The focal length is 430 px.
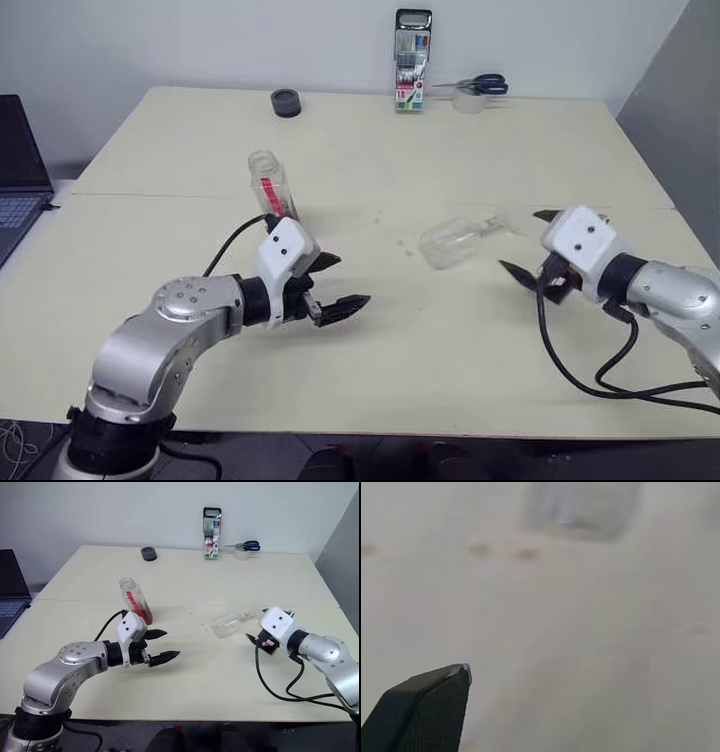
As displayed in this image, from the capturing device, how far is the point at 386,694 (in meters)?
0.079

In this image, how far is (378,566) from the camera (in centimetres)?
25.0

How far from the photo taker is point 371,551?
258 mm

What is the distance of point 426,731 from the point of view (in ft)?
0.250

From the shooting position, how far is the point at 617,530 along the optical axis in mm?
262

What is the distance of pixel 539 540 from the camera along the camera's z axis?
0.259 meters

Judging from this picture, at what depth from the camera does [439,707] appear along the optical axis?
8.4 centimetres

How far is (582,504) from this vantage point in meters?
0.277
